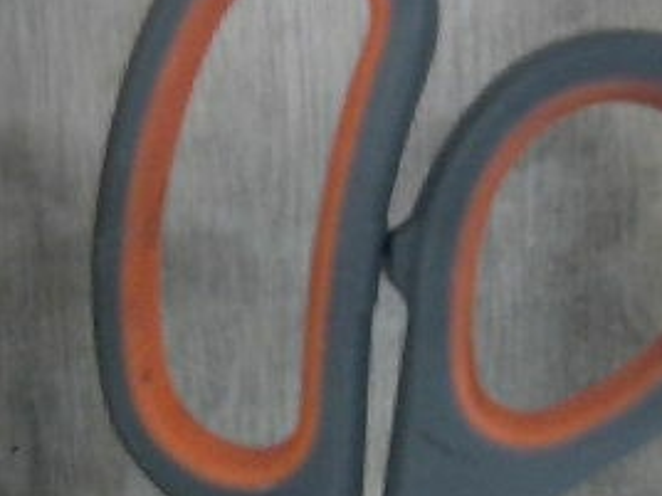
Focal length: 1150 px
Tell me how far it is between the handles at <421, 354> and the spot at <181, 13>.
Roughly 4.9 cm.
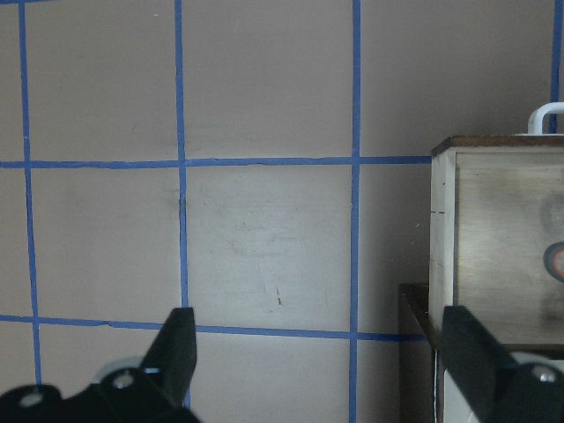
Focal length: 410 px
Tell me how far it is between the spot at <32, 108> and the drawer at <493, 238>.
Roughly 63.2 cm.
